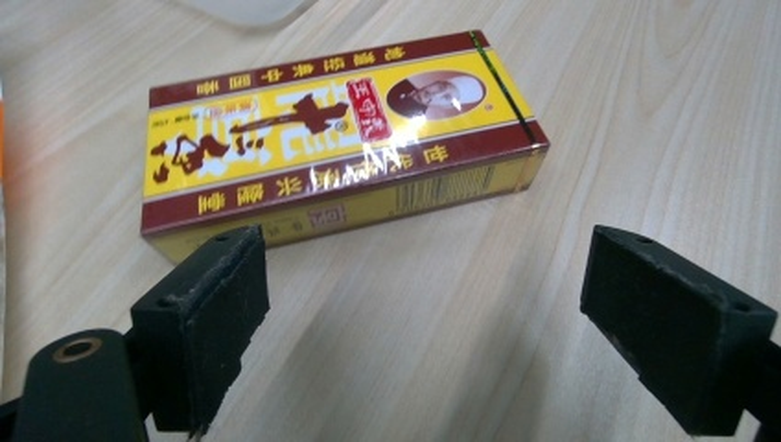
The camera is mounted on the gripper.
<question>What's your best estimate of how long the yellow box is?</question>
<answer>119 mm</answer>
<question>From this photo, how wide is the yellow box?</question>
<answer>61 mm</answer>
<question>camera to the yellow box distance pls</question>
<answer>122 mm</answer>
